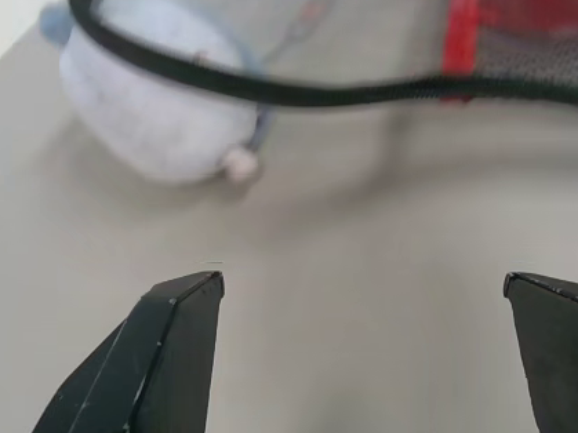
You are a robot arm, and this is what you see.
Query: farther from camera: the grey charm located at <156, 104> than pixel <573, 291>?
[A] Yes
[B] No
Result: [A]
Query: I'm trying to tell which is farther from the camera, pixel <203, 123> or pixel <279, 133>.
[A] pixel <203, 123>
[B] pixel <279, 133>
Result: [B]
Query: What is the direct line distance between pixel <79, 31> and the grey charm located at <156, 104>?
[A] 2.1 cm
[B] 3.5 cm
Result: [B]
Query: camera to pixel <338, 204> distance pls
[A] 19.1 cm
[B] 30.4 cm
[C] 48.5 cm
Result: [A]
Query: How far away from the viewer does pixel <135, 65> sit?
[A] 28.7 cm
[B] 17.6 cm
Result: [B]
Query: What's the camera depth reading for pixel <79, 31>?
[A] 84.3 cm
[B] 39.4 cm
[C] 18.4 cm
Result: [C]
